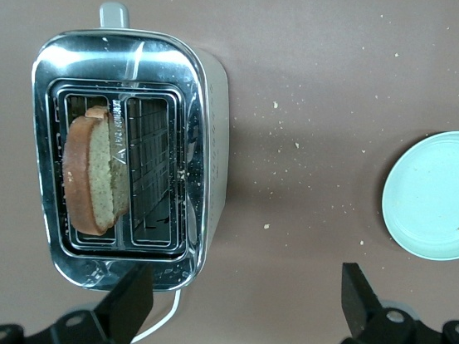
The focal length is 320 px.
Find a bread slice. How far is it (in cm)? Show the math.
Pixel: (95, 173)
Edges: (90, 108), (99, 234)
Apparent size = √((99 - 90)² + (234 - 108)²) = 126 px
True size ≈ 10.6 cm
Distance = focal length × true size / apparent size = 320 × 10.6 / 126 = 26.9 cm
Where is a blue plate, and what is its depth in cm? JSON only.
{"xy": [449, 202], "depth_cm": 48.7}
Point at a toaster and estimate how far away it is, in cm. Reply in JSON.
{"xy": [161, 86], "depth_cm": 27.2}
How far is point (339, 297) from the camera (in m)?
0.524
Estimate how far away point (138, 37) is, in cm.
26.4
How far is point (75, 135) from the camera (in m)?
0.244
